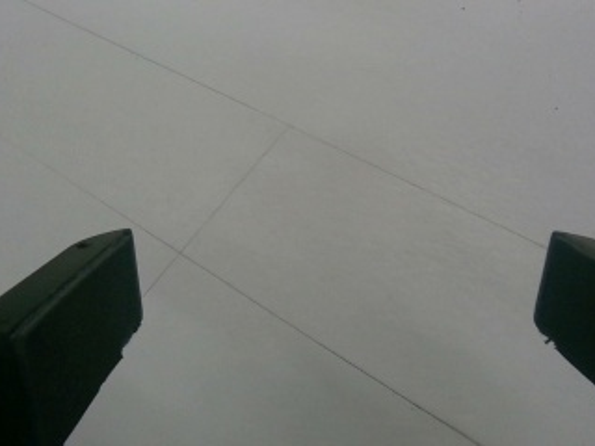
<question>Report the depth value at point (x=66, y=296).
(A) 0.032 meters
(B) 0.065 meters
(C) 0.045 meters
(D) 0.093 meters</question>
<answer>(B) 0.065 meters</answer>
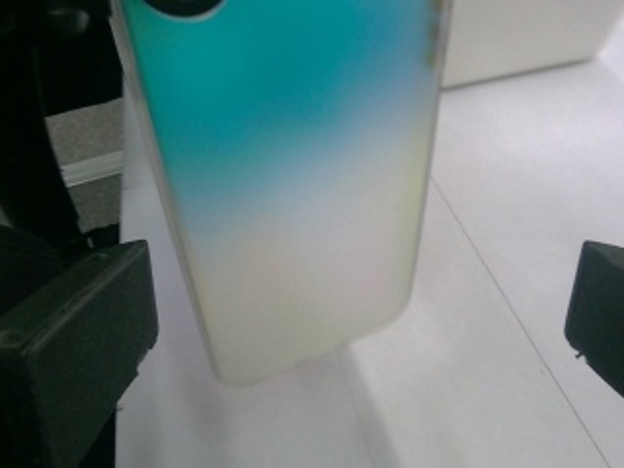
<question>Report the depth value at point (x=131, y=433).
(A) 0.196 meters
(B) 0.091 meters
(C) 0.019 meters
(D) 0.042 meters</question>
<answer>(A) 0.196 meters</answer>
